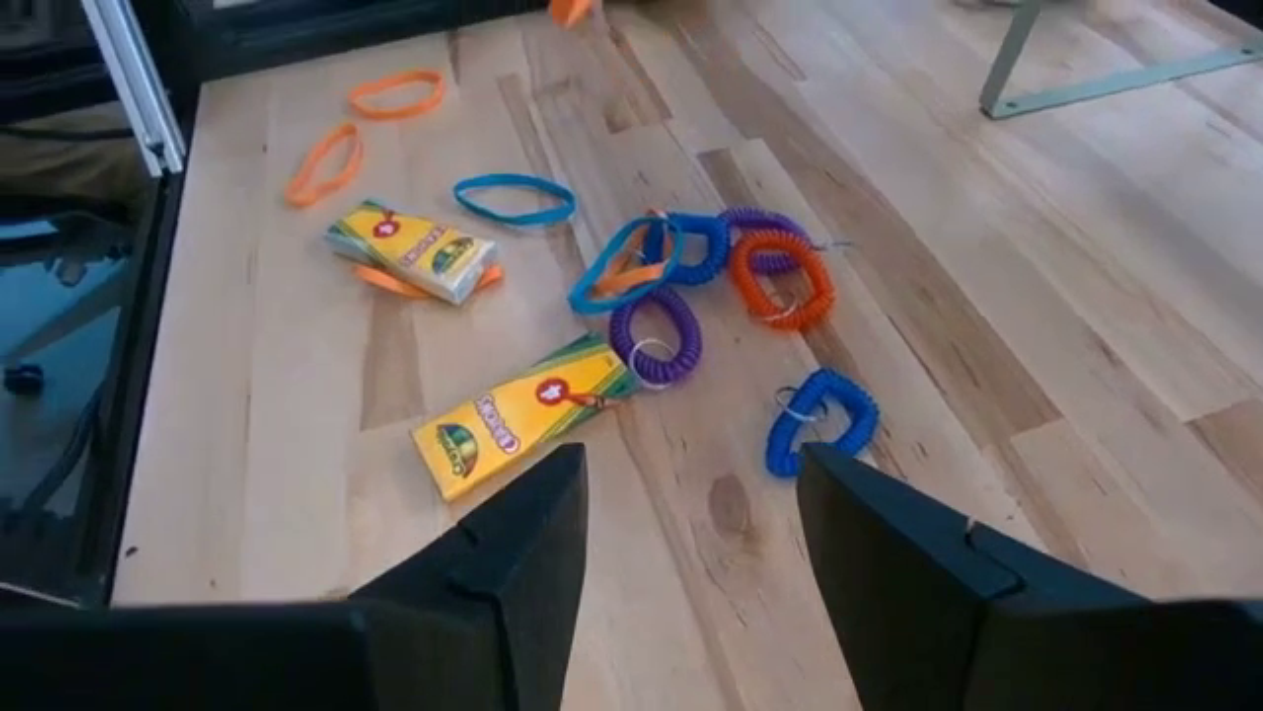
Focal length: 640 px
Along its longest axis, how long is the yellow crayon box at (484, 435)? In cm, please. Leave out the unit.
9.5
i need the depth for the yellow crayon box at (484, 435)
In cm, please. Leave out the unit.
27.6
